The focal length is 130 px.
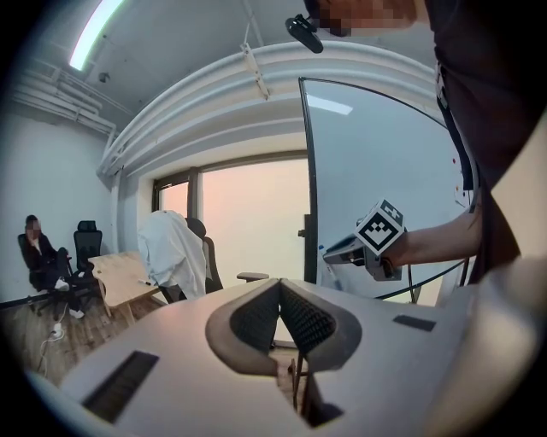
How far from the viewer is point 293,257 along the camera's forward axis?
1216 millimetres

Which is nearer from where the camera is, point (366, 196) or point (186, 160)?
point (366, 196)

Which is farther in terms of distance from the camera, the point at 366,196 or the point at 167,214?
the point at 167,214

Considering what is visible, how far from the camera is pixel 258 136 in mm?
938

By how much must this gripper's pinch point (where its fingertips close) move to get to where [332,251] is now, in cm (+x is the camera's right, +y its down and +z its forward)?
(13.7, 3.4, 19.9)

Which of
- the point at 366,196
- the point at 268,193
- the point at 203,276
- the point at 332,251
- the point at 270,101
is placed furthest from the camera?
the point at 268,193

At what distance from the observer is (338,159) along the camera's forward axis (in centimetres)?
36.9

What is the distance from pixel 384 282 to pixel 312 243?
12.94 inches

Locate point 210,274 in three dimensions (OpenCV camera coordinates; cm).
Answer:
(-48.1, 42.1, 84.4)

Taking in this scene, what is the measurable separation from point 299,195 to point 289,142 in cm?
48.4

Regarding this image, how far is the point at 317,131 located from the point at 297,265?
3.723 ft

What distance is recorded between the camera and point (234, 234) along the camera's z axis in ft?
4.352

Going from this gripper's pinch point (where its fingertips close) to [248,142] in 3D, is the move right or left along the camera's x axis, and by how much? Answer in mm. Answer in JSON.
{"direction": "left", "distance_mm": 244}

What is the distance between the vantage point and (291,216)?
122.6cm

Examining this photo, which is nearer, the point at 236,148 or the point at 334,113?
the point at 334,113

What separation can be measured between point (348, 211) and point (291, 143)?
0.921 meters

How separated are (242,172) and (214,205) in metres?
0.476

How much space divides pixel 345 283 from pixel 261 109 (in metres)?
1.271

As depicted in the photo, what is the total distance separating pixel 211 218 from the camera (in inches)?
54.24

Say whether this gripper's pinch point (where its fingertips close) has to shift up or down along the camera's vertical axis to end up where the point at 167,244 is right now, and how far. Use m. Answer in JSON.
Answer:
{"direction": "down", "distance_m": 0.080}

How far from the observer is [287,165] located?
4.064 ft

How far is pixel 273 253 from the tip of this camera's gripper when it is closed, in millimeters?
1181

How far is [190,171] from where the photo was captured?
1348mm

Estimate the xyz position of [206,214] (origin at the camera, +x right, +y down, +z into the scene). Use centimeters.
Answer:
(-80.8, -3.1, 139.0)

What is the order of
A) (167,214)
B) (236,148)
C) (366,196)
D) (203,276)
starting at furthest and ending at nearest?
(236,148) > (203,276) > (167,214) > (366,196)

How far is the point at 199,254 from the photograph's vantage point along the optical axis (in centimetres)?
70.0

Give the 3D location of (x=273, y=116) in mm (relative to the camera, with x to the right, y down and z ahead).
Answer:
(-19, -835, 907)
